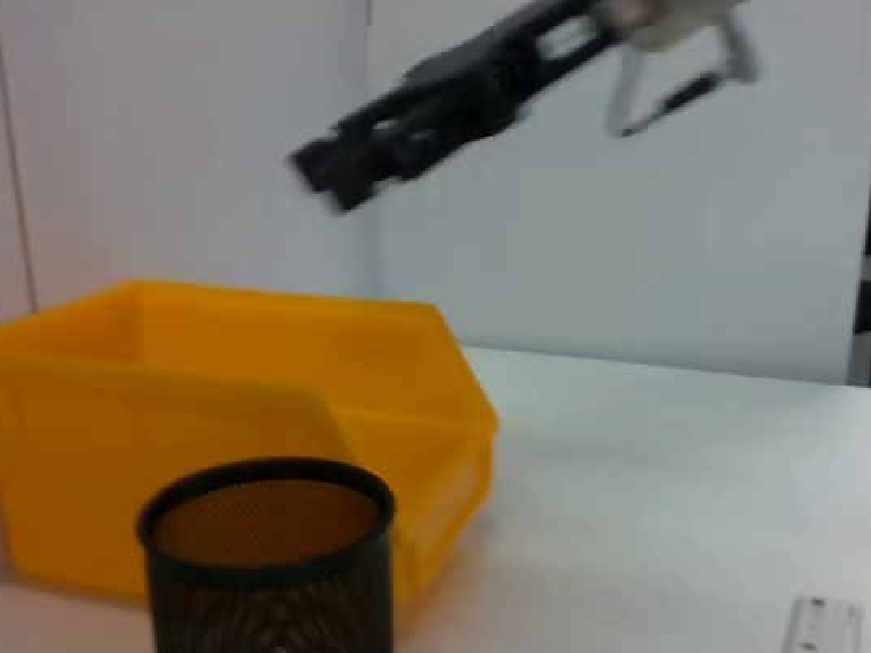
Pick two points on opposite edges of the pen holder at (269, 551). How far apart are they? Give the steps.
Actual size ≈ 7.4 cm
Edge pixels: (151, 604), (390, 604)
Size in pixels = 390 - 151 = 239 px
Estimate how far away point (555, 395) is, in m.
0.747
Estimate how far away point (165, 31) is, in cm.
57.3
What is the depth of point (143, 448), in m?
0.425
